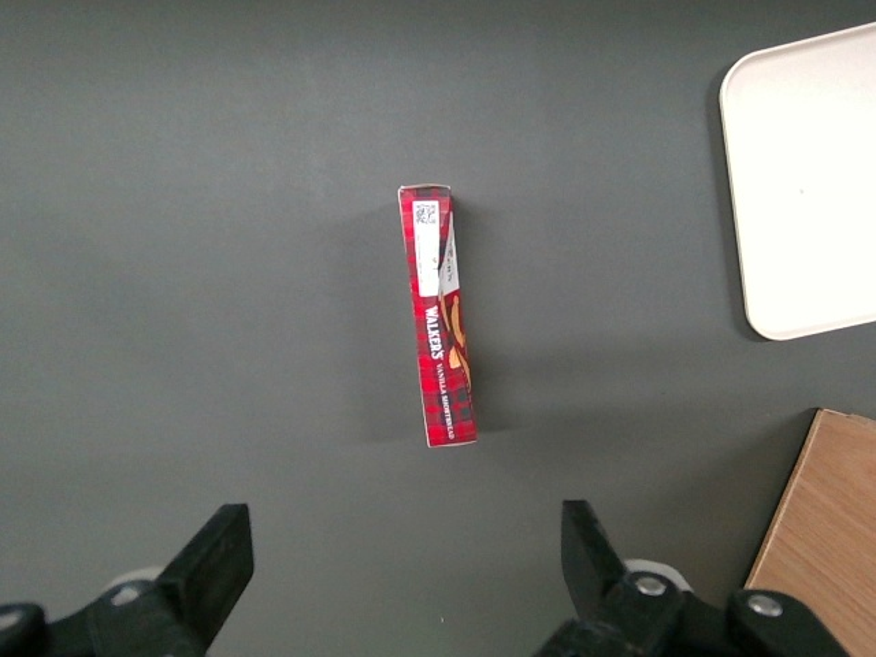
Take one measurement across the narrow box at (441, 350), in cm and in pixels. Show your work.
Actual size ≈ 21.7 cm
Edge pixels: (424, 185), (452, 445)
Size in the image = √((452 − 424)² + (445 − 185)²) = 262 px
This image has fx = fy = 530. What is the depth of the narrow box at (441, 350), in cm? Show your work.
Distance from the camera = focal length × actual size / size in the image = 530 × 21.7 / 262 = 43.9 cm
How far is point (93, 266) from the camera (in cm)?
52.2
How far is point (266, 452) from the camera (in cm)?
55.6
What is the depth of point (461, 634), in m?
0.595
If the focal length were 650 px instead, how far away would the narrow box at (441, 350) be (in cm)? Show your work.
Distance from the camera = focal length × actual size / size in the image = 650 × 21.7 / 262 = 53.8 cm
